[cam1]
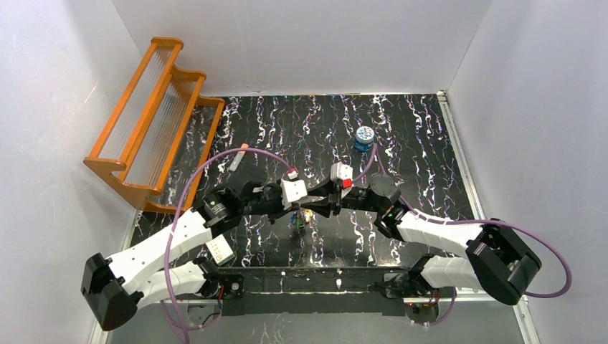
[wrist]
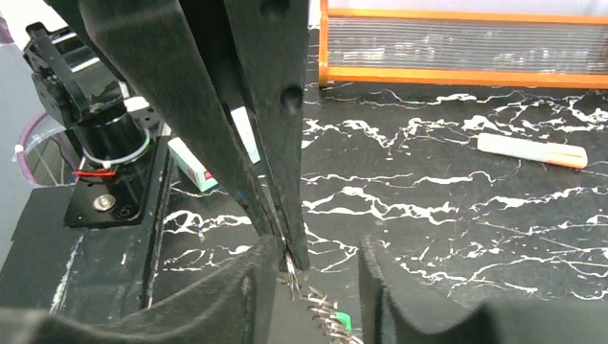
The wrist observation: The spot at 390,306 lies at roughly 8 cm from the camera.
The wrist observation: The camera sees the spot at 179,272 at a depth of 36 cm.
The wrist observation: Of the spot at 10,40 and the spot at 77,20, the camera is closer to the spot at 77,20.
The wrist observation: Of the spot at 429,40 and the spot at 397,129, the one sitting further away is the spot at 429,40.
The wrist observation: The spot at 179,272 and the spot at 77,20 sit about 29 cm from each other.
